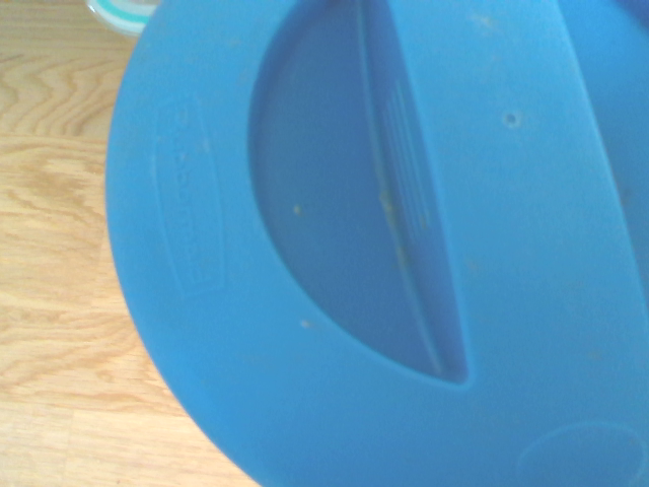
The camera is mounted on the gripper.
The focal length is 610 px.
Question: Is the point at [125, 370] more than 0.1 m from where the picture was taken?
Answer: yes

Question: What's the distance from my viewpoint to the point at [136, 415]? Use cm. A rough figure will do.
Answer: 32

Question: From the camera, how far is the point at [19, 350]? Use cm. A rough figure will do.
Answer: 33

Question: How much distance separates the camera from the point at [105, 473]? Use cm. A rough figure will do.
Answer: 32

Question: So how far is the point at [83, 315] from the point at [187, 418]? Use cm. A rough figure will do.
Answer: 8

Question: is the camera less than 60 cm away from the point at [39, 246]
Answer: yes

